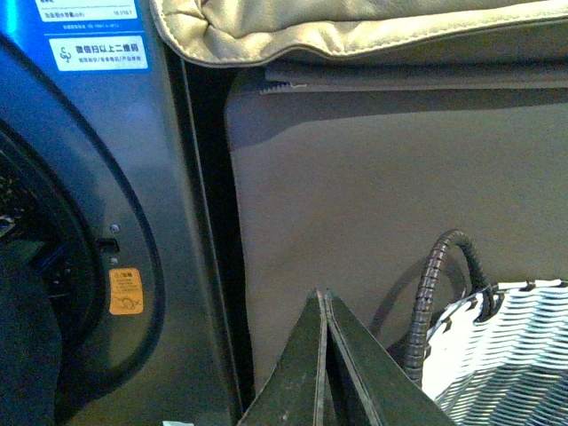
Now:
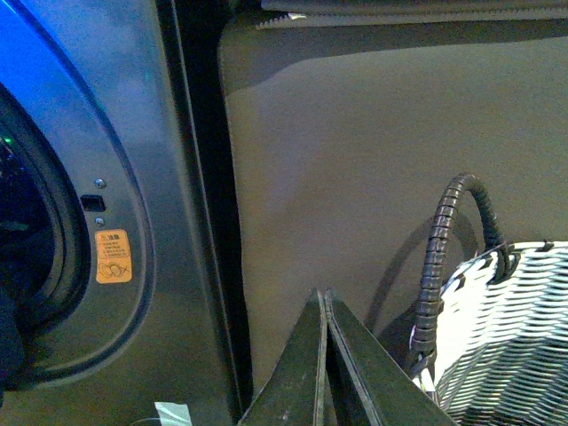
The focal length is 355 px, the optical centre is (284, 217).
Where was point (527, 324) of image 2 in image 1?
[513, 353]
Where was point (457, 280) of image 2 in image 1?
[444, 324]
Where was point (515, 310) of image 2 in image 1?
[501, 341]
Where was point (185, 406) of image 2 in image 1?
[190, 423]
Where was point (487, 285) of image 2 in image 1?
[474, 322]
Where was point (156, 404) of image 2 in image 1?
[164, 422]
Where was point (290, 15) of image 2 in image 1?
[291, 84]
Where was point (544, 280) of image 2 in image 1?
[528, 314]
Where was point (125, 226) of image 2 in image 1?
[137, 265]
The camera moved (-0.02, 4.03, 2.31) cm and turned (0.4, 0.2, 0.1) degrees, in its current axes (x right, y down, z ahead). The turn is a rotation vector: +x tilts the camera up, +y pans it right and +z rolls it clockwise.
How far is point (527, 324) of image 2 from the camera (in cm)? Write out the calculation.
In image 1: (513, 353)
Lens distortion: small
With the camera's turn undone = (513, 353) rotated by (-0.4, -0.2, -0.1) degrees = (512, 355)
Disparity in y = 355 − 324 = 31 px
Pixels from centre = 355 − 217 = 138 px
Depth = (focal length × move down − pixels from centre × move ahead) / disparity = (355 × 4.03 − 138 × 2.31) / 31 = (1430.65 − 318.78) / 31 = 1111.87 / 31 = 35.9 cm
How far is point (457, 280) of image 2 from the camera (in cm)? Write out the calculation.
In image 1: (444, 324)
Lens distortion: small
With the camera's turn undone = (444, 324) rotated by (-0.4, -0.2, -0.1) degrees = (443, 326)
Disparity in y = 326 − 280 = 46 px
Pixels from centre = 326 − 217 = 109 px
Depth = (focal length × move down − pixels from centre × move ahead) / disparity = (355 × 4.03 − 109 × 2.31) / 46 = (1430.65 − 251.79) / 46 = 1178.86 / 46 = 25.6 cm
